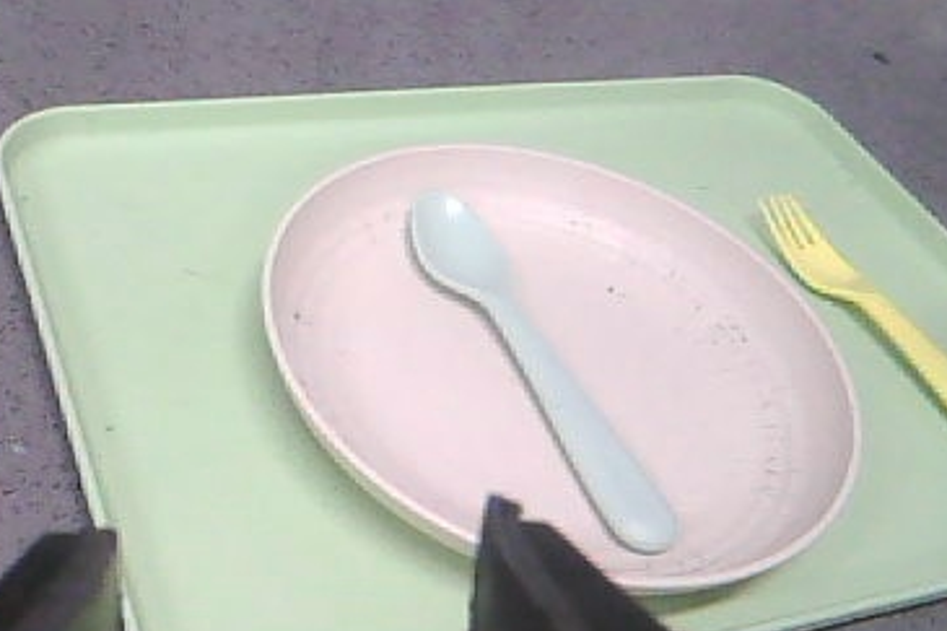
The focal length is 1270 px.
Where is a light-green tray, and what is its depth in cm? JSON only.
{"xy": [297, 621], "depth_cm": 34.9}
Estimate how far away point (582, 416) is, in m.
0.41
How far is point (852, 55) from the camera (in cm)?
66.3
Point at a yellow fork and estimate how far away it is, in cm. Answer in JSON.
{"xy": [821, 266], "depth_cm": 50.9}
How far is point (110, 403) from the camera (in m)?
0.39
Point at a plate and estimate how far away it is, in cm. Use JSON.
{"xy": [699, 349], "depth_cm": 45.6}
